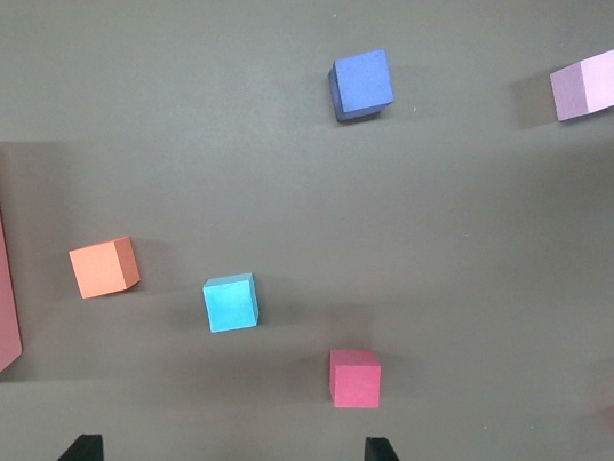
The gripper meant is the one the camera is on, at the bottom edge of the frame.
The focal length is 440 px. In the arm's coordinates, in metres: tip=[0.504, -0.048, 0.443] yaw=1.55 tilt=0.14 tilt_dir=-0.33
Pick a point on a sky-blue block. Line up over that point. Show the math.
Sky-blue block: pixel (231, 302)
Where the gripper would land: (270, 253)
Error right in the picture ~ -0.047 m
Error up in the picture ~ -0.049 m
Picture right, in the arm's axes = (cos(yaw), sin(yaw)) = (cos(1.55), sin(1.55)) = (0.021, 1.000)
Picture up, in the arm's axes = (-sin(yaw), cos(yaw)) = (-1.000, 0.021)
Move = error right * picture right + error up * picture up = -0.047 * (0.021, 1.000) + (-0.049) * (-1.000, 0.021) = (0.048, -0.048) m
Goal = tip + move = (0.504, -0.048) + (0.048, -0.048) = (0.552, -0.096) m
Distance to move = sqrt(0.048**2 + (-0.048)**2) = 0.068 m
Already lined up (within 0.02 m)? 0.068 >= 0.02, so no
